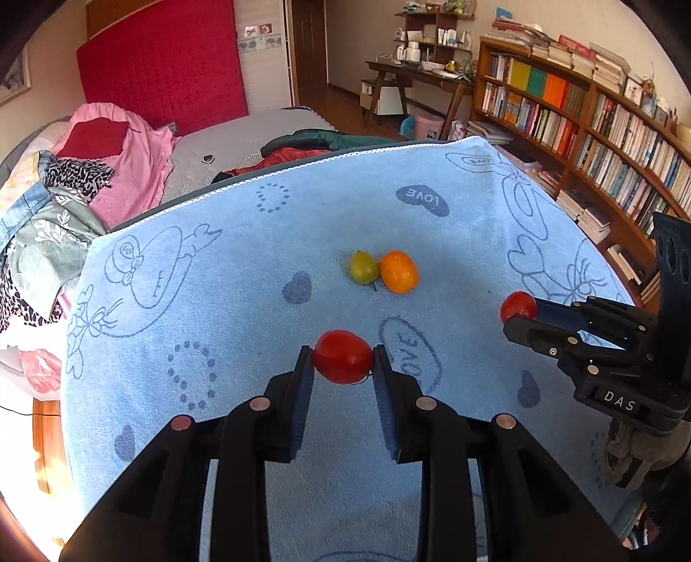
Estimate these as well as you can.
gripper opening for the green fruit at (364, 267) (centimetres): 2.9
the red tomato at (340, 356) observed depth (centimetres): 11.2
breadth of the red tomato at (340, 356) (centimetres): 2.7
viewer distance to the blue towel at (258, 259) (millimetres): 277
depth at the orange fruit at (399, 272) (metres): 0.237
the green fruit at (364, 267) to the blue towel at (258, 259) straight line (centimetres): 11.5
